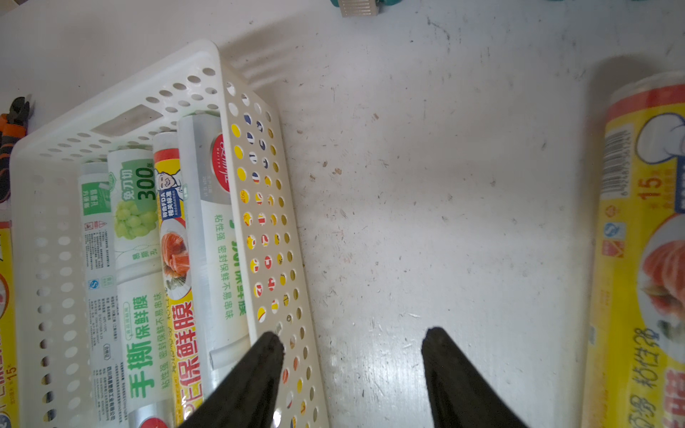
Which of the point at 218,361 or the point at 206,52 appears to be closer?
the point at 206,52

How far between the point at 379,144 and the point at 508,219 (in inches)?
4.40

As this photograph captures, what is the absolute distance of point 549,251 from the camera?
167 mm

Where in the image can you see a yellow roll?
(637,259)

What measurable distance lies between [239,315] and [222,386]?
5.62 inches

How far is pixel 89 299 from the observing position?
0.232m

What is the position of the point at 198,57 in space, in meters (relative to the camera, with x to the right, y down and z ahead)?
(-0.101, -0.097, 0.163)

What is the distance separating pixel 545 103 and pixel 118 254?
0.375 metres

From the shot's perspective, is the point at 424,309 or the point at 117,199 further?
the point at 117,199

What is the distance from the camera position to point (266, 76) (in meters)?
0.241

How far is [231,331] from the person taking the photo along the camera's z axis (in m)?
0.197

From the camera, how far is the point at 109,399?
222 mm

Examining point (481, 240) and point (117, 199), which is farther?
point (117, 199)

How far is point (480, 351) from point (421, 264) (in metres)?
0.071

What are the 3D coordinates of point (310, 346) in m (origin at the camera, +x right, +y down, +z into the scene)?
(-0.030, 0.108, 0.203)

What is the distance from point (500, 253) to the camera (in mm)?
176

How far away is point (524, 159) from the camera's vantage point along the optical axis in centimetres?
17.4

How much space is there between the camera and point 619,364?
0.129m
